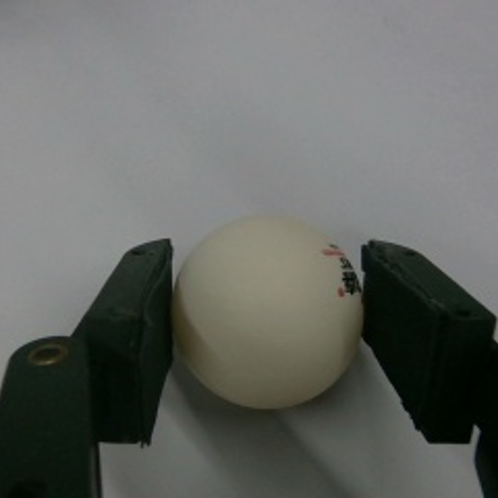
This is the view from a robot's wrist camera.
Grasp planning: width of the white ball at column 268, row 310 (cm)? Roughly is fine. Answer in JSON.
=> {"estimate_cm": 3}
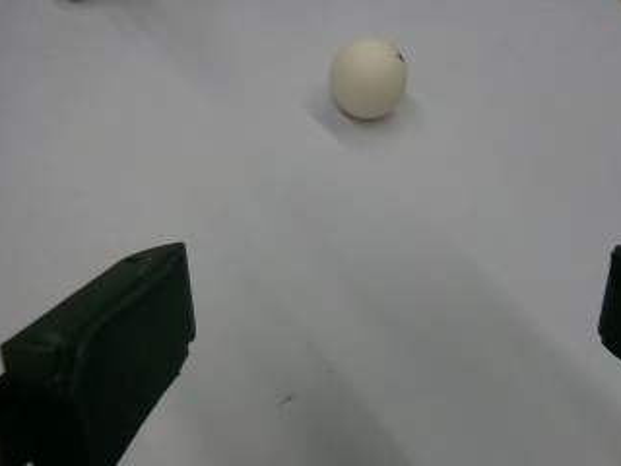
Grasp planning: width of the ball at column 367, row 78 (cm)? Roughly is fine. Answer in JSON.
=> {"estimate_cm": 4}
